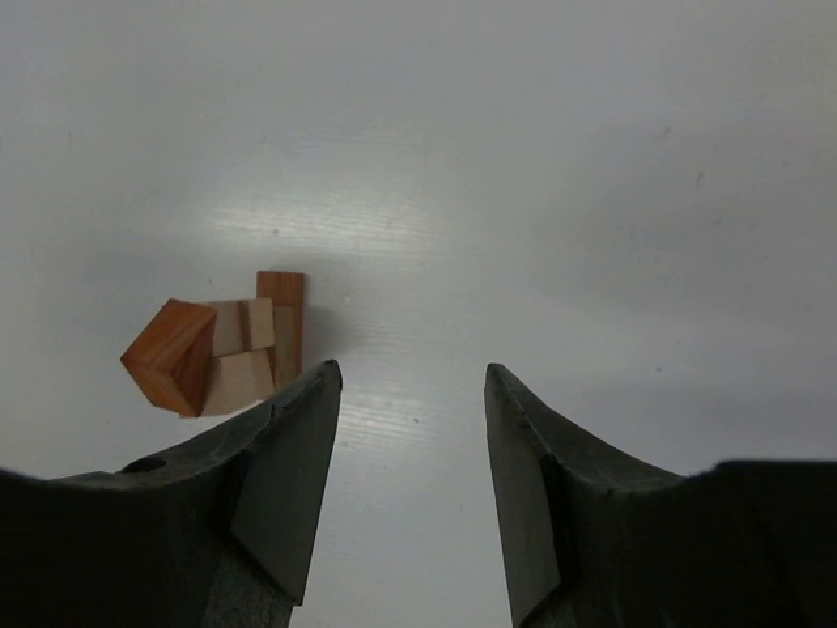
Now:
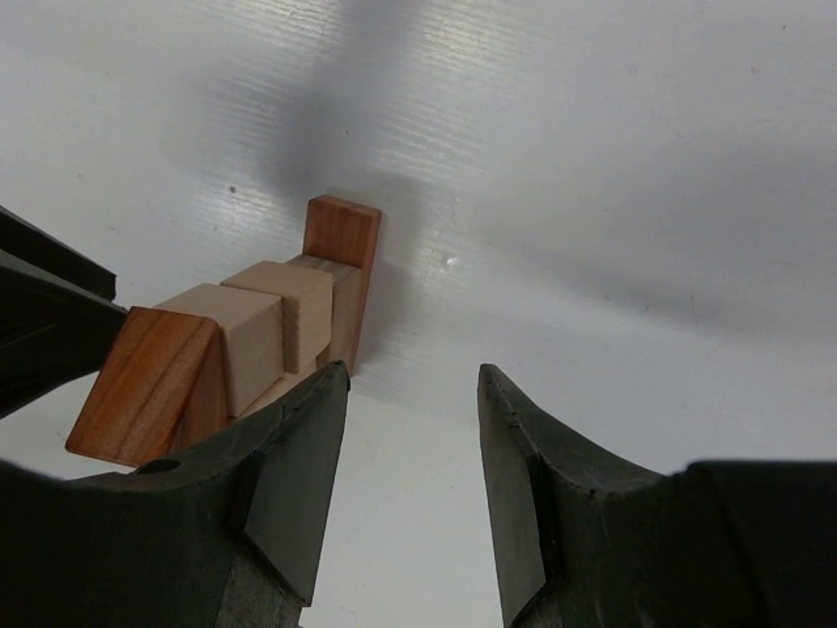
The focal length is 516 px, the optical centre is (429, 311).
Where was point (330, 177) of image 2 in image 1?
[271, 260]
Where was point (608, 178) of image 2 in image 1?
[429, 224]
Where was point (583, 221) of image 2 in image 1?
[422, 252]
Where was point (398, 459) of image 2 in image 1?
[343, 455]
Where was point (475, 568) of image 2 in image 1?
[418, 540]
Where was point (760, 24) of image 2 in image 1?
[479, 133]
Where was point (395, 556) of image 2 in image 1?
[355, 549]
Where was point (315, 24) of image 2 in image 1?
[254, 178]
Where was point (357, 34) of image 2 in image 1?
[277, 178]
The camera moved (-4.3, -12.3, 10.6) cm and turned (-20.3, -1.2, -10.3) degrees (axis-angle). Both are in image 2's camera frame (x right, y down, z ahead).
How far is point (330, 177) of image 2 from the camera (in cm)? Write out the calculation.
Same point in image 1: (271, 260)
Lens distortion: small
Corrected for the turn = (271, 260) rotated by (20.3, 1.2, 10.3) degrees = (296, 31)
Shift in y = 31 - 177 = -146 px
Pixels from centre = 31 - 311 = -280 px
Depth = (focal length × move down - pixels from centre × move ahead) / shift = (516 × (-12.3) - (-280) × 10.6) / (-146) = (-6346.8 - (-2968)) / (-146) = -3378.8 / (-146) = 23.1 cm
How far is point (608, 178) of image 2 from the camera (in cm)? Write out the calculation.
Same point in image 1: (429, 224)
Lens distortion: small
Corrected for the turn = (429, 224) rotated by (20.3, 1.2, 10.3) degrees = (476, 18)
Shift in y = 18 - 178 = -160 px
Pixels from centre = 18 - 311 = -293 px
Depth = (focal length × move down - pixels from centre × move ahead) / shift = (516 × (-12.3) - (-293) × 10.6) / (-160) = (-6346.8 - (-3105.8)) / (-160) = -3241 / (-160) = 20.3 cm
